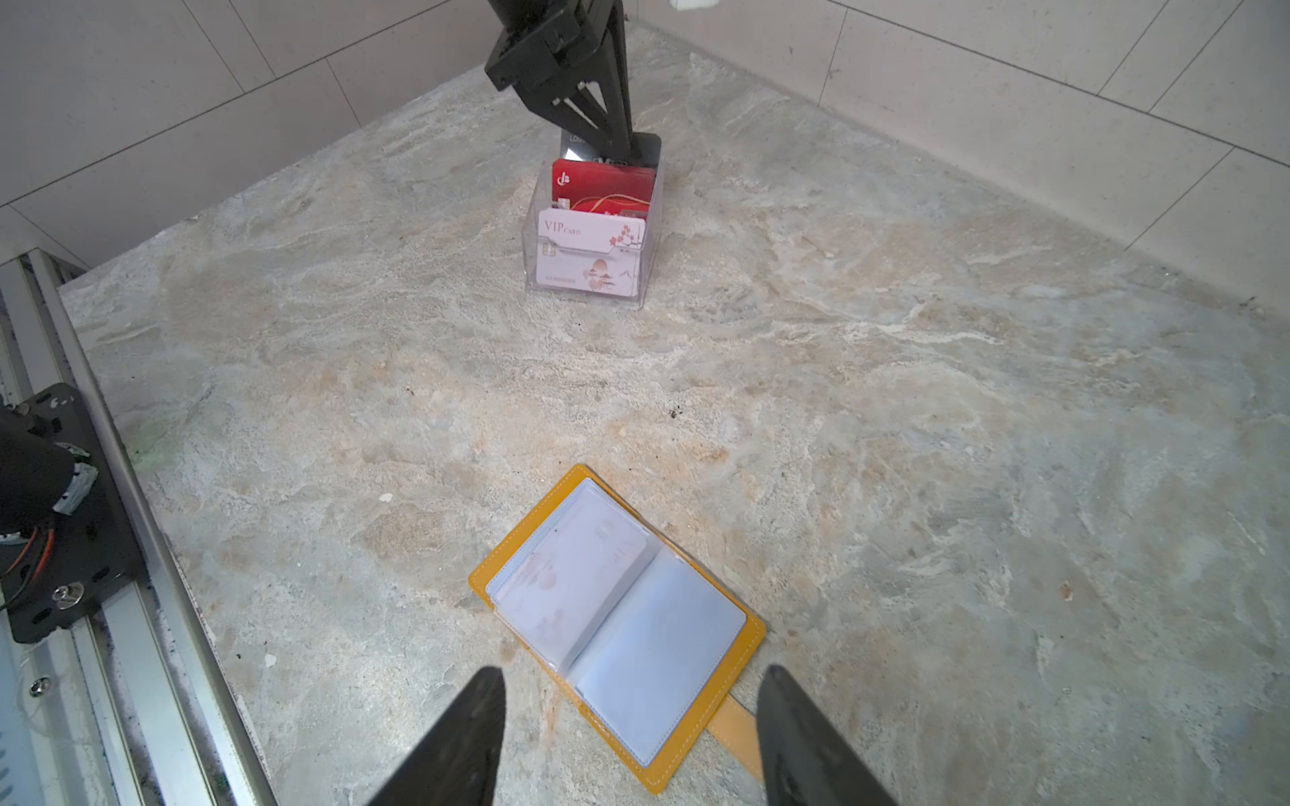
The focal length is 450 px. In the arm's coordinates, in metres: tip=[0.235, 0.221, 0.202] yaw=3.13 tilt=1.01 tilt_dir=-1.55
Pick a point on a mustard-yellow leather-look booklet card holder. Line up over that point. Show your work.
Mustard-yellow leather-look booklet card holder: pixel (535, 526)
Where the gripper would land: (634, 713)
Offset right in the image ≈ -0.065 m
Offset up in the image ≈ 0.104 m
Image right, in the arm's axes = (cos(yaw), sin(yaw)) = (cos(3.13), sin(3.13)) = (-1.000, 0.012)
Image up, in the arm's axes = (-sin(yaw), cos(yaw)) = (-0.012, -1.000)
Move = offset right * image right + offset up * image up = -0.065 * (-1.000, 0.012) + 0.104 * (-0.012, -1.000) = (0.064, -0.105) m
Target = tip + move = (0.235, 0.221) + (0.064, -0.105) = (0.299, 0.116) m
Length of the move = sqrt(0.064^2 + (-0.105)^2) = 0.123 m
Lined up already (within 0.02 m)? 0.123 >= 0.02, so no
